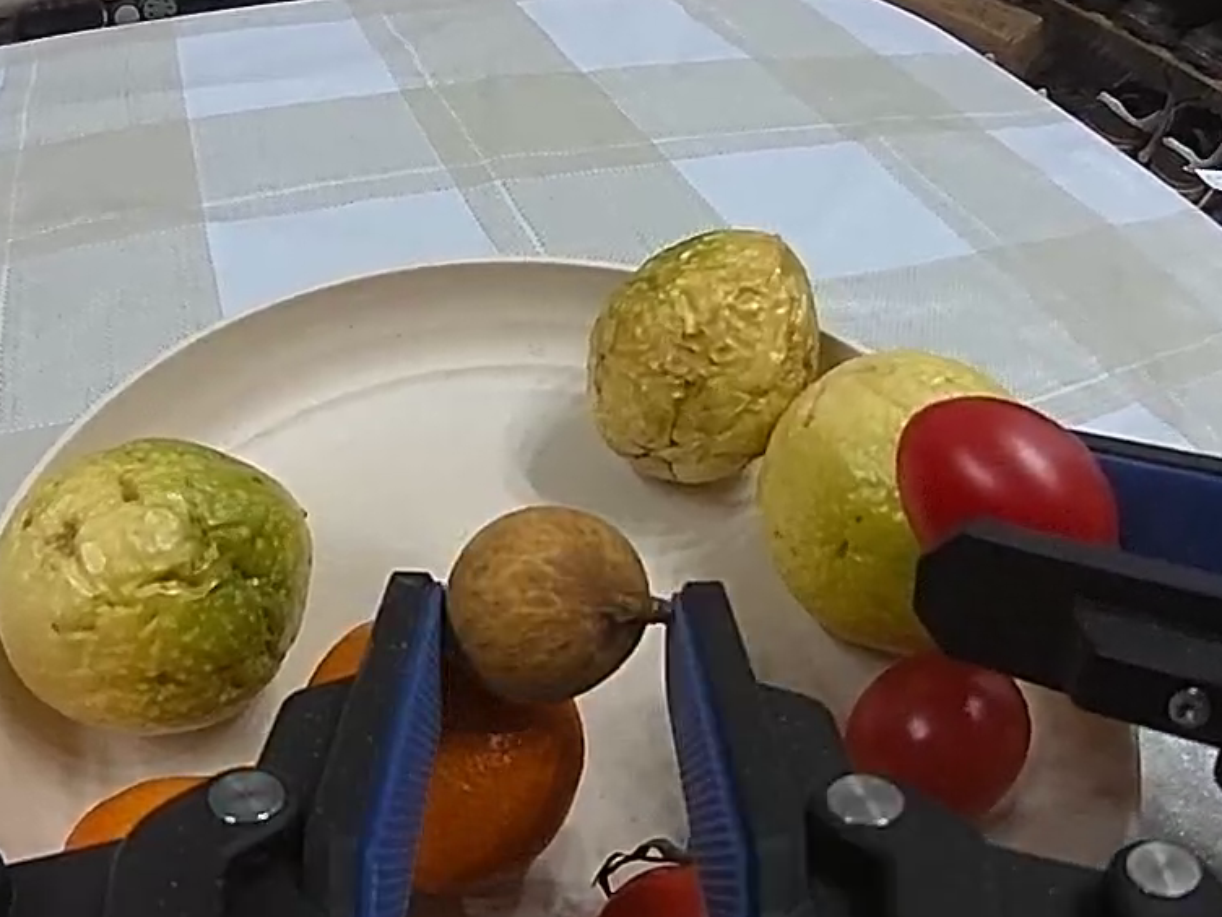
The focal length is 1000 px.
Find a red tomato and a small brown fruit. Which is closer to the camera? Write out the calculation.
Red tomato: pixel (946, 725), depth ≈ 13.7 cm
Small brown fruit: pixel (548, 594), depth ≈ 11.1 cm
Comparison: 11.1 < 13.7
Answer: small brown fruit
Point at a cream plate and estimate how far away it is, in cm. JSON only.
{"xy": [421, 404], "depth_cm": 21.2}
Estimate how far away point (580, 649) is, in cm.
11.1
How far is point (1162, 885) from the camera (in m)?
0.06
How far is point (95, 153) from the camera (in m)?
0.30
